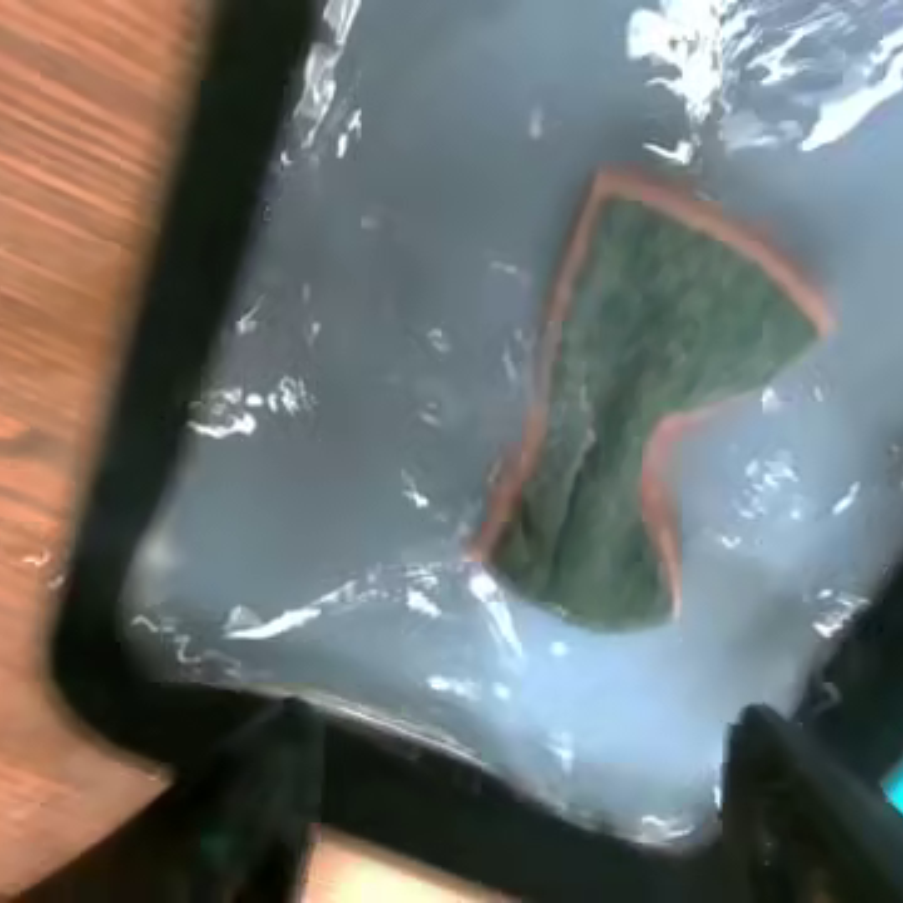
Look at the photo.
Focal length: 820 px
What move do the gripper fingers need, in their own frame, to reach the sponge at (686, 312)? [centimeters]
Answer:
3.5 cm to the right, 2.3 cm up, 10.0 cm forward
